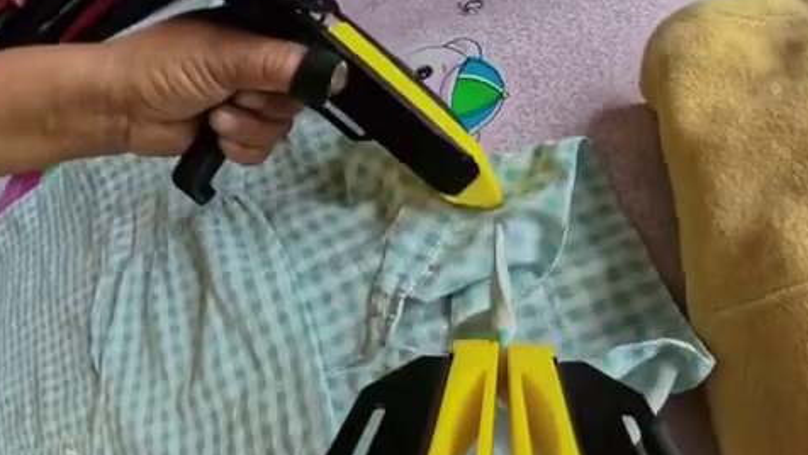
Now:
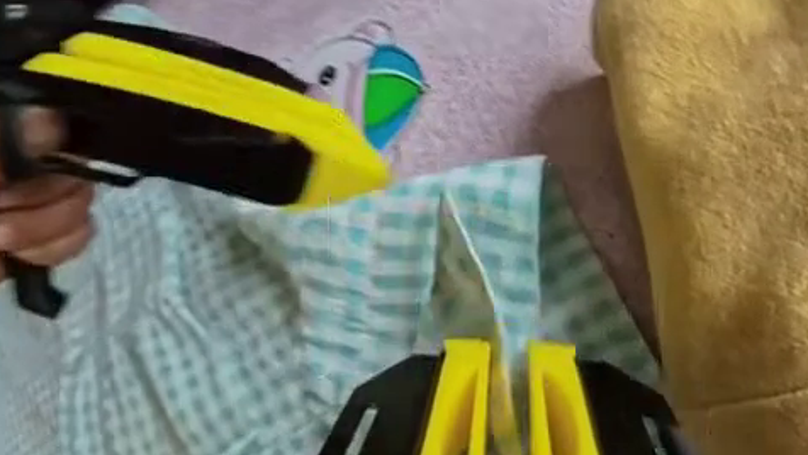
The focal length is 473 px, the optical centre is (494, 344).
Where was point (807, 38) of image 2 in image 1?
[797, 75]
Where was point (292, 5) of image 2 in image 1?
[394, 16]
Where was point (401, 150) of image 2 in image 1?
[483, 135]
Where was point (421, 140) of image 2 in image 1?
[500, 130]
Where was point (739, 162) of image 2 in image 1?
[747, 144]
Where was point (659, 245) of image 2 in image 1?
[687, 201]
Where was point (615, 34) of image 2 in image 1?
[664, 62]
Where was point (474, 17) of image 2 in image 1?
[548, 49]
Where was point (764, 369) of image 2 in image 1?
[763, 278]
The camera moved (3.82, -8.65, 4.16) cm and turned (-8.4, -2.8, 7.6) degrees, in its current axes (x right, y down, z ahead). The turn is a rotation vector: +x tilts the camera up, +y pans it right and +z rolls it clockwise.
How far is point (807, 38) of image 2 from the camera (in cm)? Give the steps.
Same point in image 1: (797, 75)
Lens distortion: too large to triangulate
Estimated depth ≈ 13.7 cm
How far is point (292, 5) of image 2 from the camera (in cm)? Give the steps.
Same point in image 1: (394, 16)
Lens distortion: too large to triangulate
Estimated depth ≈ 30.4 cm
